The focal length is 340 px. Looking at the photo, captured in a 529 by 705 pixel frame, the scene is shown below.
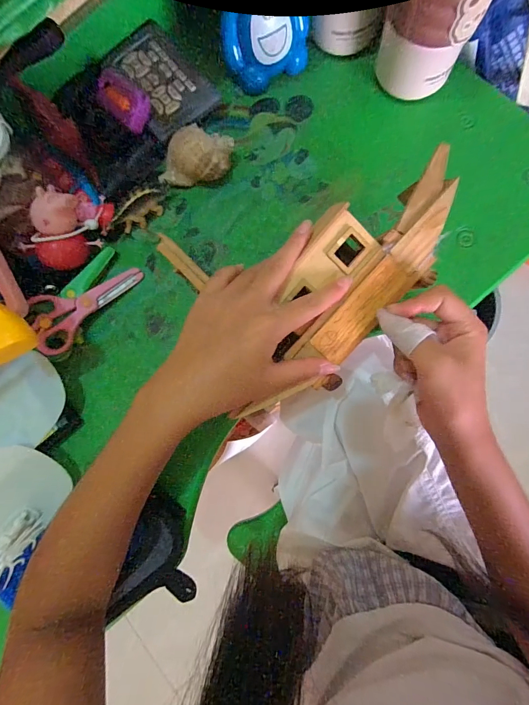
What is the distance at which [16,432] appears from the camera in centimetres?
31.7

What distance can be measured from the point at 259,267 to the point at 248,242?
10.8 centimetres

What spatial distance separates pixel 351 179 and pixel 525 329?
82.4cm

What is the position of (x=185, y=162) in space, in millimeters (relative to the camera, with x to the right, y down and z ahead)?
(-78, -188, 336)

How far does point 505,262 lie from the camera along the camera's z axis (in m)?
0.325

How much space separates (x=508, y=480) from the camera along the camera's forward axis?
0.254 metres

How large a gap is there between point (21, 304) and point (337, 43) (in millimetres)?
399

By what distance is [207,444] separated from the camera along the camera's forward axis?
0.328 meters

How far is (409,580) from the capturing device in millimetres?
343

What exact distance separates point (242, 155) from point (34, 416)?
1.100 ft

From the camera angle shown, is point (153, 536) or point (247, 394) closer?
point (247, 394)

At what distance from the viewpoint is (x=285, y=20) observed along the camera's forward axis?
0.330 meters

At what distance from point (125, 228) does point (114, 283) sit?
0.063 m

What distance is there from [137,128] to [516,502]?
47.6cm

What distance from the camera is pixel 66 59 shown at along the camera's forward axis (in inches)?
14.55

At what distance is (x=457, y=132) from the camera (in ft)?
1.126

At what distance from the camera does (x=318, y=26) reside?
35.5 cm

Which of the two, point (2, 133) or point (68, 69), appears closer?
point (2, 133)

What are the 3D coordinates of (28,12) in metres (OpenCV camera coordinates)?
(-0.167, -0.240, 0.241)

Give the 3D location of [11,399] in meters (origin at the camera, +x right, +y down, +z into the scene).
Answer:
(-0.241, 0.045, 0.324)

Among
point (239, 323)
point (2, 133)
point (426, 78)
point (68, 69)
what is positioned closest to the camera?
point (239, 323)

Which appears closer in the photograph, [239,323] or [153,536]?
[239,323]

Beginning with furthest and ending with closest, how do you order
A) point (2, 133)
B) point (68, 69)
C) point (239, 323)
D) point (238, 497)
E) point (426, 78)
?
1. point (238, 497)
2. point (68, 69)
3. point (426, 78)
4. point (2, 133)
5. point (239, 323)
